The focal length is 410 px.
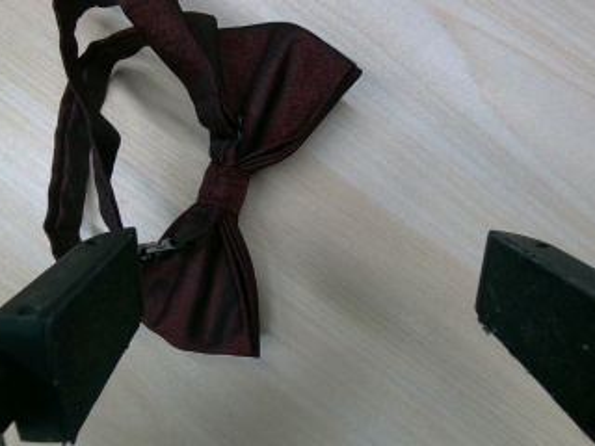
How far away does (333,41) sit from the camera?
154 millimetres

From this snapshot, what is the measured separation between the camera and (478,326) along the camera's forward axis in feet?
0.522

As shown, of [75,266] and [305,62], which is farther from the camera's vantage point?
[305,62]

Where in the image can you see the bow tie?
(225, 186)

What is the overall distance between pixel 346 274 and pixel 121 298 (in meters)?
0.096

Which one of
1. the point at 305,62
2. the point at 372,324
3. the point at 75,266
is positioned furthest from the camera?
the point at 372,324

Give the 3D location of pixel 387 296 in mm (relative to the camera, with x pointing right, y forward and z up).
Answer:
(35, 159, -29)

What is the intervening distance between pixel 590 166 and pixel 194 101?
0.145 meters

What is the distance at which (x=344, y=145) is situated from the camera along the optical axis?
156 millimetres

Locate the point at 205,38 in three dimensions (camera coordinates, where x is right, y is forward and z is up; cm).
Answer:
(-2.8, 11.9, 5.5)

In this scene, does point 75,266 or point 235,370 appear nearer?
point 75,266

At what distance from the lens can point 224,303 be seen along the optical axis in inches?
5.78

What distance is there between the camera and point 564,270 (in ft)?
0.250

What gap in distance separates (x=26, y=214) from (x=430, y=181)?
0.163m

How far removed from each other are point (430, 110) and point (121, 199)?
0.126 metres

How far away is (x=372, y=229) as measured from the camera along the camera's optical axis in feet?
0.518

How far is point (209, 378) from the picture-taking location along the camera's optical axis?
0.163 metres

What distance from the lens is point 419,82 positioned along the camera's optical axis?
15.4 cm
